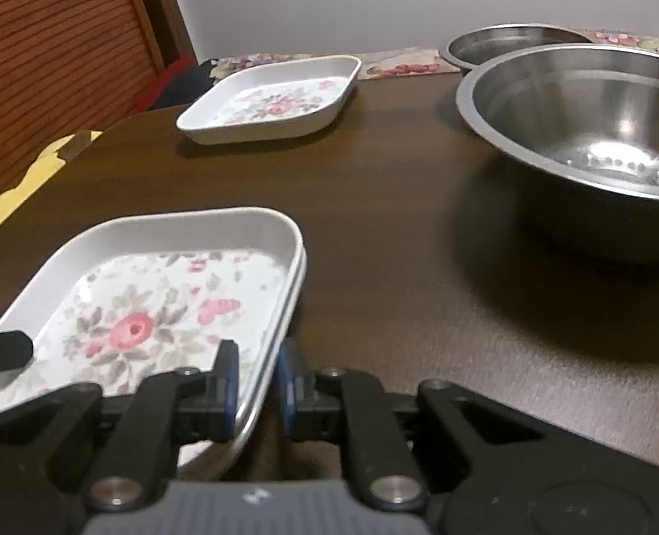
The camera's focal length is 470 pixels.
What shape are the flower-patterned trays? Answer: Rectangular with rounded corners.
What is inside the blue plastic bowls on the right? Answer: The bowls are silver metal, not blue plastic.
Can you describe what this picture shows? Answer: A black gripper grips or reaches around the edge of a floral tray on a dark brown table, with another floral tray and metal bowls further back.
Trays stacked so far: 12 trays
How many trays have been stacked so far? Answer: 12 trays
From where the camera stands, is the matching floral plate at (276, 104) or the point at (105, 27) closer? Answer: matching floral plate at (276, 104)
